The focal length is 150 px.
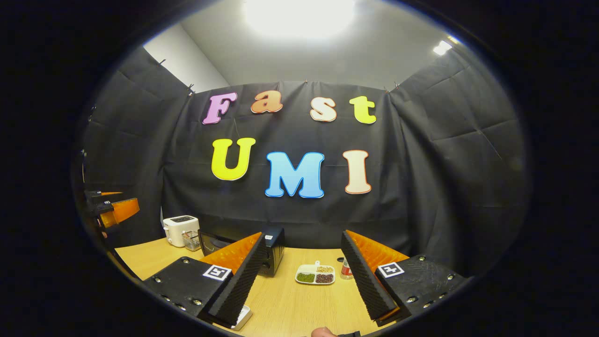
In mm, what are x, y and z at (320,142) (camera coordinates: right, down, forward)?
(113, -187, 861)

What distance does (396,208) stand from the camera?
752mm

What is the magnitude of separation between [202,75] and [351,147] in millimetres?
2432

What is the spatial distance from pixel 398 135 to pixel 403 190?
0.417 m

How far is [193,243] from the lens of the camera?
525 millimetres

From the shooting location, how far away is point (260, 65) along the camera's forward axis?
68.11 inches

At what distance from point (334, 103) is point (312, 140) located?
1.210 ft

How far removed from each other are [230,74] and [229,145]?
2115mm

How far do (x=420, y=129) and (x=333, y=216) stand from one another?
788mm

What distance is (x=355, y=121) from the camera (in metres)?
0.889

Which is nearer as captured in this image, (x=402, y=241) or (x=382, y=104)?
(x=402, y=241)

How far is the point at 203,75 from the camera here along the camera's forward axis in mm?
1484

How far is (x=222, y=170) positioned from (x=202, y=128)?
1.424 ft

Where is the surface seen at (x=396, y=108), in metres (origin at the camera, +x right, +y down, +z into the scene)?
(0.718, -0.538, 0.881)

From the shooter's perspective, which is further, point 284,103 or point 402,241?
point 284,103

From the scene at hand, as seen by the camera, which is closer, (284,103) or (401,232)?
(401,232)

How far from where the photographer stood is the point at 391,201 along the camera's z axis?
2.507 feet

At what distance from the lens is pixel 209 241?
0.458 metres

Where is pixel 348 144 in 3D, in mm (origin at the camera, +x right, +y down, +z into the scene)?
(283, -181, 855)

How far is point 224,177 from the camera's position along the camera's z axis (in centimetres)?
85.1

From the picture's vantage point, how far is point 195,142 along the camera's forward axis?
894 mm
